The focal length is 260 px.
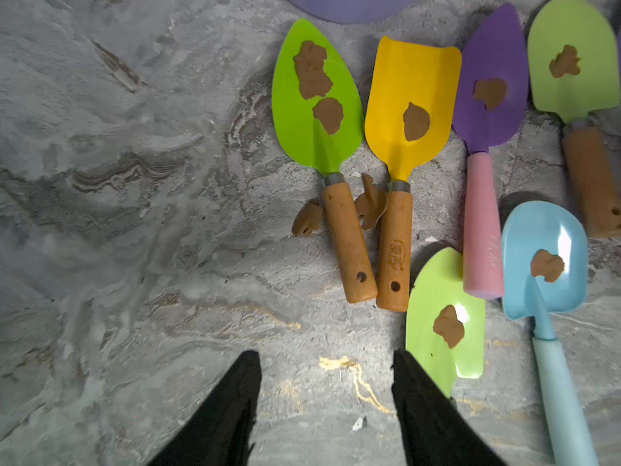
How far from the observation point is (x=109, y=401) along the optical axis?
211 millimetres

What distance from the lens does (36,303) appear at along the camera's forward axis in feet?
0.697

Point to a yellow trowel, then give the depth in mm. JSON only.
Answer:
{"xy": [409, 80], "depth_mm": 196}

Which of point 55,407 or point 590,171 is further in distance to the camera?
point 55,407

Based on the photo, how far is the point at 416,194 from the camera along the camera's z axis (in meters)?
0.208

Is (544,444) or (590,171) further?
(544,444)

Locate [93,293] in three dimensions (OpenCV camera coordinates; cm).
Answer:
(-16.3, 4.2, 21.2)

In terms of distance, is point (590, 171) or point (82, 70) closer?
point (590, 171)

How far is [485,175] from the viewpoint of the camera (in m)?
0.188

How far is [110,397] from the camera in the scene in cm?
21.1

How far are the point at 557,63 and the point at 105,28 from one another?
0.378 metres

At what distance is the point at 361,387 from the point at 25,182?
297mm

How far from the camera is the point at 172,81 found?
0.213 metres

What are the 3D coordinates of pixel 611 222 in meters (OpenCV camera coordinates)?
(0.218, -0.007, 0.171)

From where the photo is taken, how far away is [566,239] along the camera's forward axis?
0.192 metres

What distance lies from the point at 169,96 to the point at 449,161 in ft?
0.764

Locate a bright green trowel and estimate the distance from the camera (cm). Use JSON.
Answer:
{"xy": [317, 121], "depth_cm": 20.7}

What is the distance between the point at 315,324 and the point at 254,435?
0.292 ft

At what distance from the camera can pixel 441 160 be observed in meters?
0.207
